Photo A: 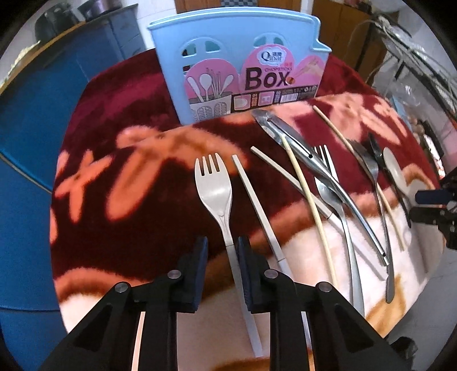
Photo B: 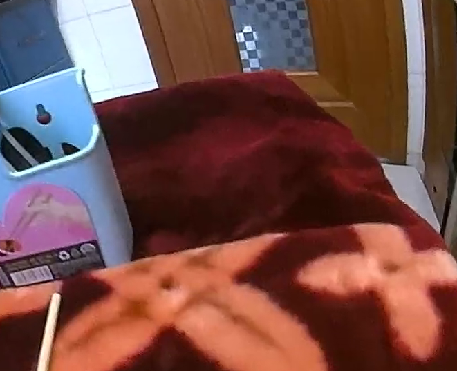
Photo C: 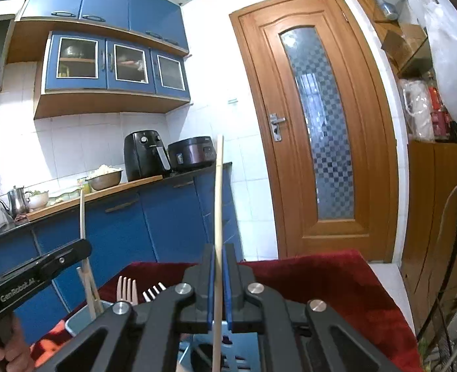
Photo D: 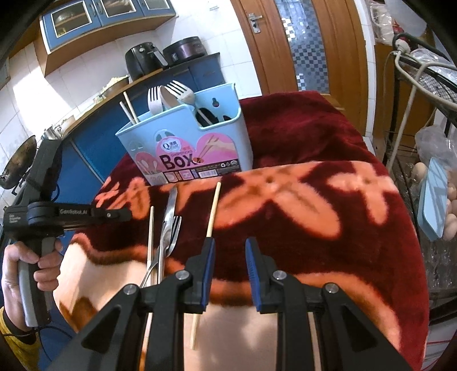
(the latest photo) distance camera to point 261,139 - 276 millimeters.
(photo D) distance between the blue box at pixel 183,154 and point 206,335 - 211 millimeters.
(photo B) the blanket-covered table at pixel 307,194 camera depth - 283 millimeters.
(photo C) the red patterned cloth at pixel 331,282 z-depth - 276 millimeters.
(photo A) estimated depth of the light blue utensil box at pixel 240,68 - 128 millimeters.
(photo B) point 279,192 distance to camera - 293 millimeters.
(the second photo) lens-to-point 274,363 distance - 169 millimeters.
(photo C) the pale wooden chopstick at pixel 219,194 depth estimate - 131 millimeters.
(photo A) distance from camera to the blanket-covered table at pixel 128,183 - 145 millimeters.
